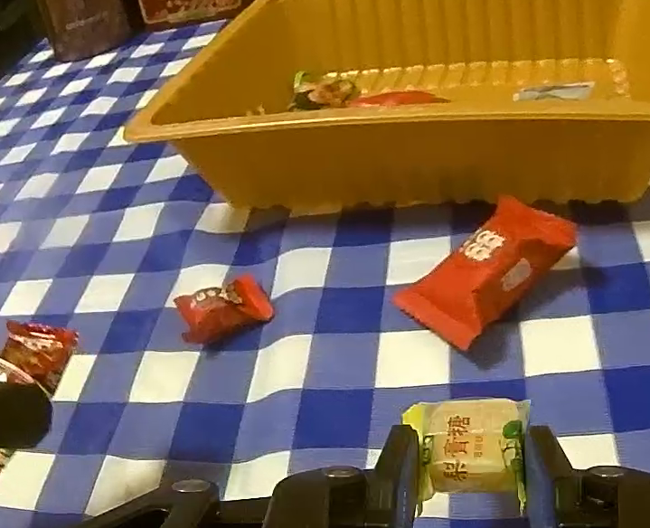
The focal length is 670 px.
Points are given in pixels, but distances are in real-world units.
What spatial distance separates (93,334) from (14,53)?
776 millimetres

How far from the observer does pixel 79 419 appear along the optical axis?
0.278 meters

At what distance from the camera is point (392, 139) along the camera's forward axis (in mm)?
292

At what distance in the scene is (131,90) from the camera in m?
0.547

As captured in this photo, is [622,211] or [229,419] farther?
[622,211]

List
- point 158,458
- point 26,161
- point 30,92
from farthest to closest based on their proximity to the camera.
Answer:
point 30,92 > point 26,161 > point 158,458

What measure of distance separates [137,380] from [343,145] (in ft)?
0.456

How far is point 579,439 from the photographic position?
0.681ft

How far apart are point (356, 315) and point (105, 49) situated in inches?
19.81

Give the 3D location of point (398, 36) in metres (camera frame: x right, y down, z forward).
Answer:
(0.046, -0.156, 0.446)

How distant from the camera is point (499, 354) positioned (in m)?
0.245

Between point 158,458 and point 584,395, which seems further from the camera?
point 158,458

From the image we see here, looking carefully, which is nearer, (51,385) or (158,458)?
(51,385)

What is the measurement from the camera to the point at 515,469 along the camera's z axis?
128 mm

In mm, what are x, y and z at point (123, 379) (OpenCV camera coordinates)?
(-92, 50, 291)

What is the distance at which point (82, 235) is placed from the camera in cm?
39.2

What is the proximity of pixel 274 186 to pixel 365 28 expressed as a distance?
173 millimetres

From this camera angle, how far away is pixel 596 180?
284mm

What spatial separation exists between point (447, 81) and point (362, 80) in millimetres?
62

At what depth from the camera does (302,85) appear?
0.405m

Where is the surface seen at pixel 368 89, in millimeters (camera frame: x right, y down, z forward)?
(27, -117, 444)

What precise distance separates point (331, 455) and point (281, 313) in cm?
8.1

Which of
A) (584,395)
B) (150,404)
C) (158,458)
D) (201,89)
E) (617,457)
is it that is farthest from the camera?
(201,89)
